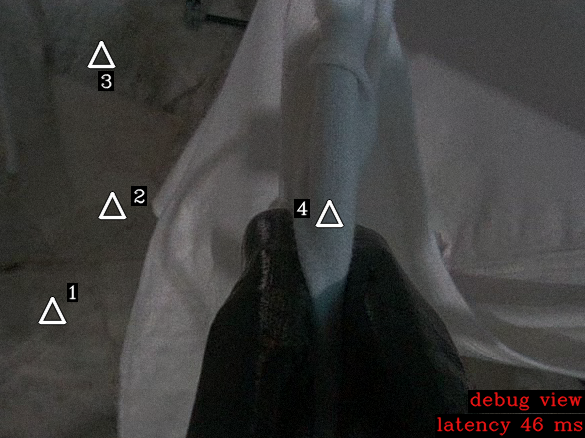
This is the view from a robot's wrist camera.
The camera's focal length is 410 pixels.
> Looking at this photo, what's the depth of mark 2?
Roughly 79.7 cm.
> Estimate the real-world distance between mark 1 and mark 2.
Roughly 22.9 cm.
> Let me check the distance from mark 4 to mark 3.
Roughly 109.0 cm.
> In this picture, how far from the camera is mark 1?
Roughly 66.1 cm.
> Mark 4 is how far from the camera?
Roughly 6.7 cm.
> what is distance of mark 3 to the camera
Roughly 96.4 cm.
